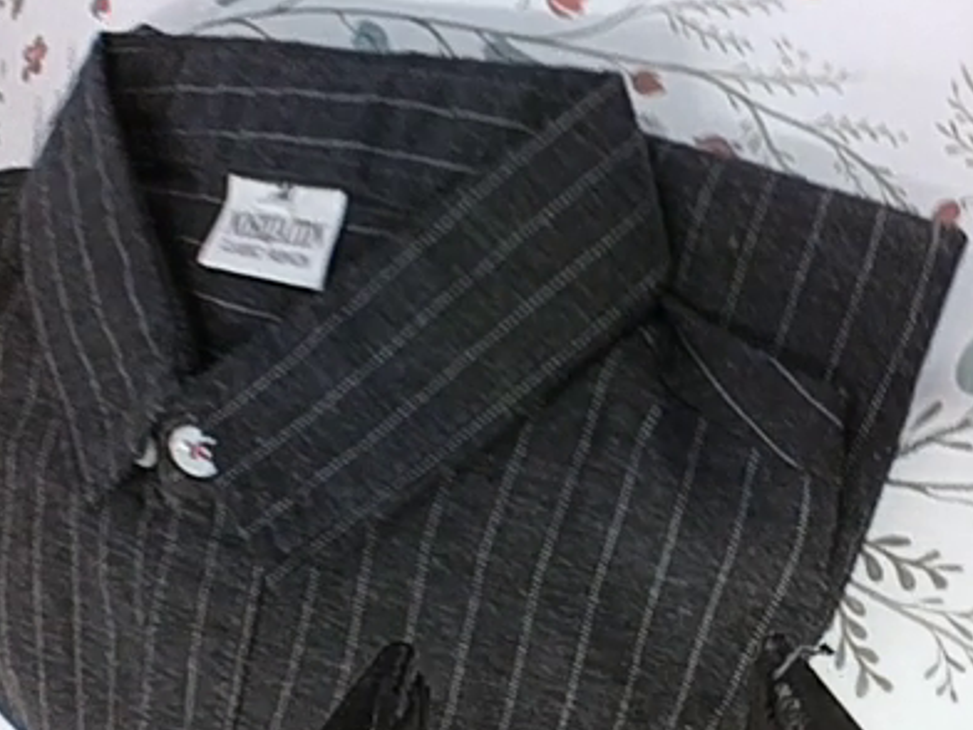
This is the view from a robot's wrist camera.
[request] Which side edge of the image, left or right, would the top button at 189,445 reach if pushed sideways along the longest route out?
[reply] right
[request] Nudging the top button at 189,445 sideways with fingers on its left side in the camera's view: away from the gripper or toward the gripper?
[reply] toward the gripper
